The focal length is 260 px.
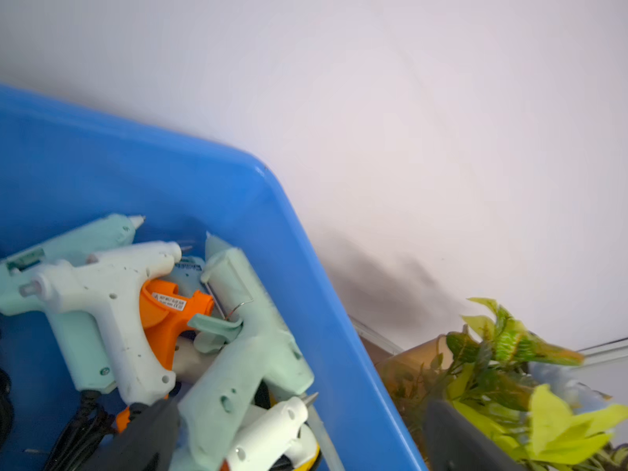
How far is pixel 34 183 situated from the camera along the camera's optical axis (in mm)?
164

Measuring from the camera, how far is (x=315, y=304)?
0.272 metres

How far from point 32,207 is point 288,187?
0.761 ft

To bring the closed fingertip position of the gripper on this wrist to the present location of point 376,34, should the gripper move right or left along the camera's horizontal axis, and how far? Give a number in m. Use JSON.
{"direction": "right", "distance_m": 0.057}

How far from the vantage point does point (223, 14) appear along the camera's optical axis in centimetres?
22.2

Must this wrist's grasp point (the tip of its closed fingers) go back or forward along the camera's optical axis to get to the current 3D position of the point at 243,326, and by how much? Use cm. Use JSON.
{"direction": "forward", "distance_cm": 10.7}

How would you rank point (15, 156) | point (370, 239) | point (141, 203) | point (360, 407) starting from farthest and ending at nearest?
point (370, 239), point (360, 407), point (141, 203), point (15, 156)

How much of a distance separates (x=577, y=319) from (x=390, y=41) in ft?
2.030

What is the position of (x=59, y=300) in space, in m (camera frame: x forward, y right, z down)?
(0.149, -0.157, 0.037)

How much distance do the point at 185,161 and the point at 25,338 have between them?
0.169 m

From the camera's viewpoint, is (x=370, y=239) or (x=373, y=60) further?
(x=370, y=239)

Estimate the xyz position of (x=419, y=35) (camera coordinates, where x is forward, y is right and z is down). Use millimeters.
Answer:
(237, 86, -154)

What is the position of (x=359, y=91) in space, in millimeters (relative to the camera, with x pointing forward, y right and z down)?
(263, 42, -126)

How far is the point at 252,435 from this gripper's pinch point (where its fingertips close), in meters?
0.102

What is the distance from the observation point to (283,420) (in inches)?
7.00

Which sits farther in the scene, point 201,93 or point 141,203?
point 201,93

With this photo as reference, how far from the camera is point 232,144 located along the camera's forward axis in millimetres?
292

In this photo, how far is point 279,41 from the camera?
236 mm

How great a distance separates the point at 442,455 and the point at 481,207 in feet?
1.113

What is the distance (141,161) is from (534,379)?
0.377m

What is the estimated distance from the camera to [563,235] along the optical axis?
0.389 meters

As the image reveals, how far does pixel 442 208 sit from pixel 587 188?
0.518ft

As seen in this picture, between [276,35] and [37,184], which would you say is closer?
[37,184]

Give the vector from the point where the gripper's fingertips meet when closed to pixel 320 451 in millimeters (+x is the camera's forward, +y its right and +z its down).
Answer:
(132, 12, 122)

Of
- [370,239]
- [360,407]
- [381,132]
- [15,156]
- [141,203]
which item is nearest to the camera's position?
[15,156]

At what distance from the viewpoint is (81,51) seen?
231mm

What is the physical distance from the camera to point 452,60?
0.250 meters
